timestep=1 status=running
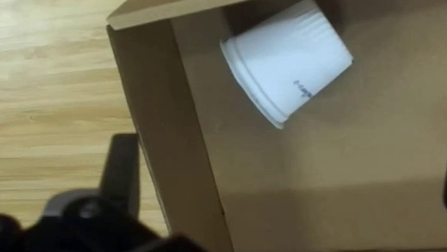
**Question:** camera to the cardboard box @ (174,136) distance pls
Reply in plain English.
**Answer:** Close to 28.4 centimetres.

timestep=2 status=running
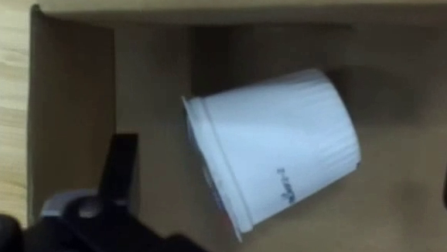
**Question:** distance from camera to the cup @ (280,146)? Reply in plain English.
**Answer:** The camera is 16.8 centimetres from the cup @ (280,146).

